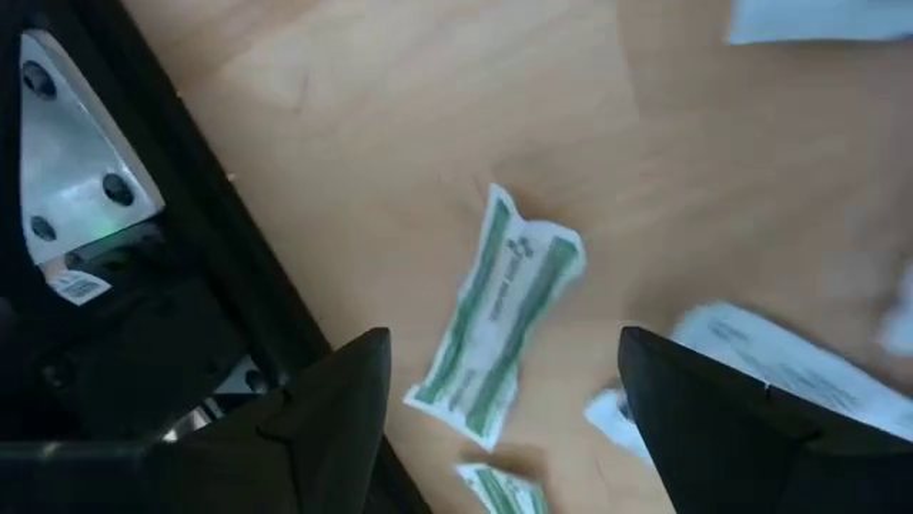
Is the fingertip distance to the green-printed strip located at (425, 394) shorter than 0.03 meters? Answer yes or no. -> no
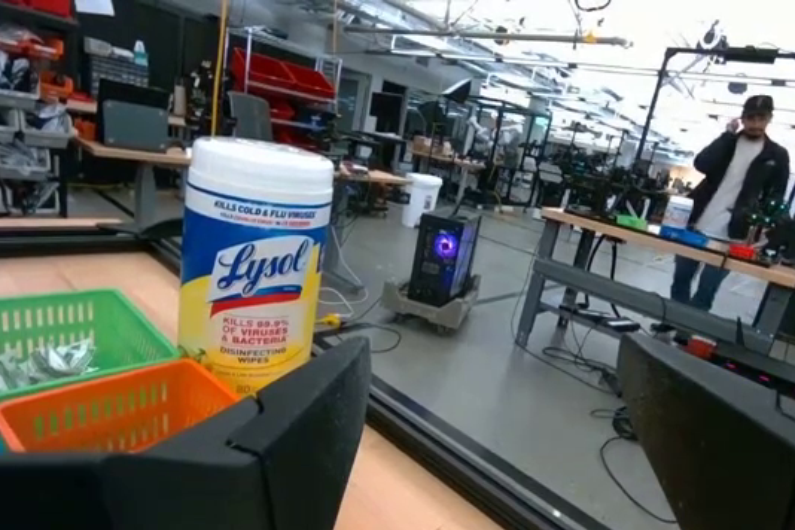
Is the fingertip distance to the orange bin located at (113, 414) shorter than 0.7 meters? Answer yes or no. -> yes
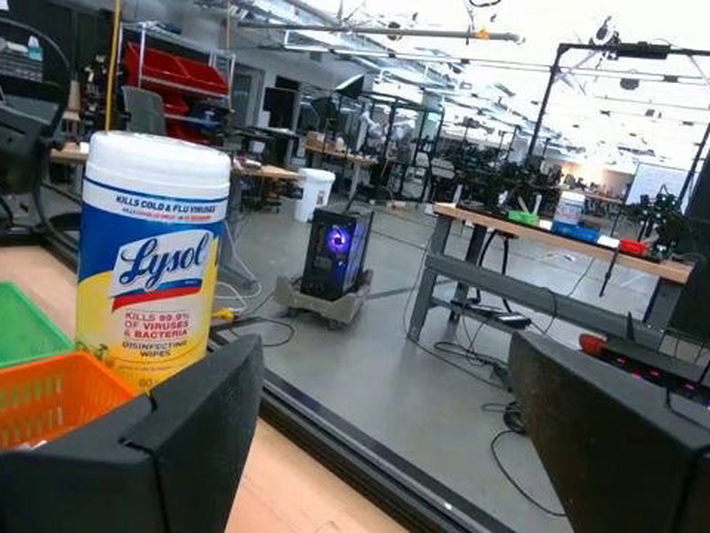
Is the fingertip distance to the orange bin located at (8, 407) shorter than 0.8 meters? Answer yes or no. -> yes
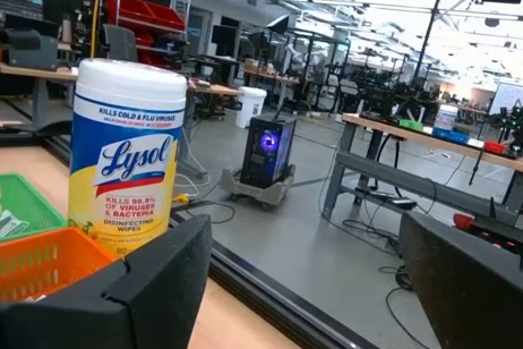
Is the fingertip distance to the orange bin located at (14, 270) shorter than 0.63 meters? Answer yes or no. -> yes
